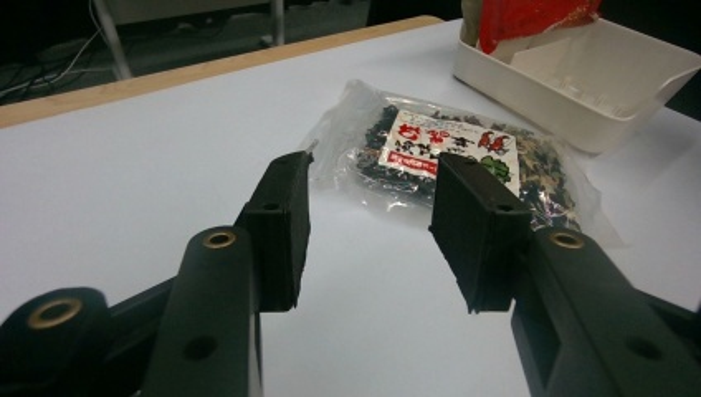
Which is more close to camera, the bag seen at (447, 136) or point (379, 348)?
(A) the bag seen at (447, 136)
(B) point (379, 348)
(B)

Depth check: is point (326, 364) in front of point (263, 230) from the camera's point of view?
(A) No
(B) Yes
(A)

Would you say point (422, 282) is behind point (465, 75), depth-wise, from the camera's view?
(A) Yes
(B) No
(B)

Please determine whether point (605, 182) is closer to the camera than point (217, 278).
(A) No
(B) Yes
(A)

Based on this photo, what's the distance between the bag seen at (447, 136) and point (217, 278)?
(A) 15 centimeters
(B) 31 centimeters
(B)

